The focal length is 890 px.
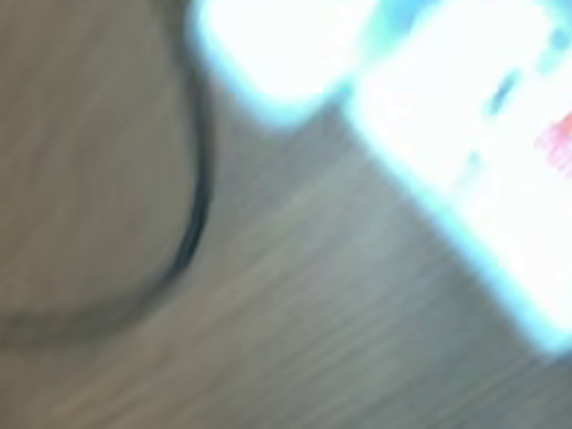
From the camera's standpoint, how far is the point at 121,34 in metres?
0.322

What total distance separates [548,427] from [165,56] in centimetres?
18.3

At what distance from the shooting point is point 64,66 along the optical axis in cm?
33.0

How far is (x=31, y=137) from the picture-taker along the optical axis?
33.8 cm

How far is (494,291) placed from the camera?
0.971 ft

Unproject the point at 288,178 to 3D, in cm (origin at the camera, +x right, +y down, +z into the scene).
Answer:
(0.0, -1.2, 31.1)

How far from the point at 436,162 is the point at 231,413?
12.7cm

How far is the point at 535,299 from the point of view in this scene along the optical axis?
0.869ft

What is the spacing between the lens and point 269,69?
0.246m

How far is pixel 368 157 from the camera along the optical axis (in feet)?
0.990

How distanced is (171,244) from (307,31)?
0.378 feet

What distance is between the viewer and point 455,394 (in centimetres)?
30.5

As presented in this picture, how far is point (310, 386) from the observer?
1.047 feet

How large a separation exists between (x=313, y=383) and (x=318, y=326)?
0.022m

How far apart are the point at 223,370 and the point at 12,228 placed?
0.333 ft

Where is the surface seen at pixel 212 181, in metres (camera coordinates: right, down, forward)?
(-0.027, -0.012, 0.319)

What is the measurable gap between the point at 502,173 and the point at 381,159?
0.160 feet

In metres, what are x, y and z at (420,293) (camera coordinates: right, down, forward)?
(0.045, 0.027, 0.304)
